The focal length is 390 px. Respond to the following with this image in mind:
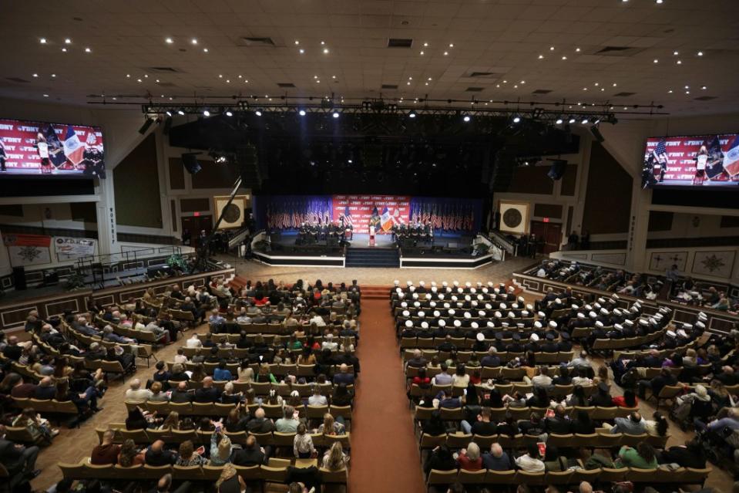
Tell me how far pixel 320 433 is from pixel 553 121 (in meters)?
15.2

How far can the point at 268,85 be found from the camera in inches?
511

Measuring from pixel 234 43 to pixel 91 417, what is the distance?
880 centimetres

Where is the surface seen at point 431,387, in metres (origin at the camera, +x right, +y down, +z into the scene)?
(1.34, 3.06, 8.38)

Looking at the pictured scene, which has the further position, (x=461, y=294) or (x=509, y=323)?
(x=461, y=294)

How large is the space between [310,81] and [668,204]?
17.5 meters

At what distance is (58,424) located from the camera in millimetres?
7938

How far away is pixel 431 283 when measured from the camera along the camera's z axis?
1825cm

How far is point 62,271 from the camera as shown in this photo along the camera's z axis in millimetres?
17750

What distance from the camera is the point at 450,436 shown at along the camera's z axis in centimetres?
663

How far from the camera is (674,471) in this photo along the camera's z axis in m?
5.84

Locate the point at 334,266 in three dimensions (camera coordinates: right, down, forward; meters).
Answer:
(-2.01, 1.14, 21.86)

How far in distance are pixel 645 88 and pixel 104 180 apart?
22425 millimetres

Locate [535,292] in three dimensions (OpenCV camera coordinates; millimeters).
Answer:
(7915, 2209, 18422)

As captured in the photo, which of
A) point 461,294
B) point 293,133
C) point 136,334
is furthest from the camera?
point 293,133

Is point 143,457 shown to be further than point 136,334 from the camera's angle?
No

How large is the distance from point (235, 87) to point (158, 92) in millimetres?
3468

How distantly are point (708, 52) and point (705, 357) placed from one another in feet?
24.6

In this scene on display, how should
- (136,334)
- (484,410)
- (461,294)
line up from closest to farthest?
(484,410) < (136,334) < (461,294)

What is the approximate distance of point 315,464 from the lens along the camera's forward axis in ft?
19.6

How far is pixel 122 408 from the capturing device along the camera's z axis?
28.3 feet

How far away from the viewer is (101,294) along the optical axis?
14.5 m

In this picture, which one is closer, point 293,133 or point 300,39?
point 300,39
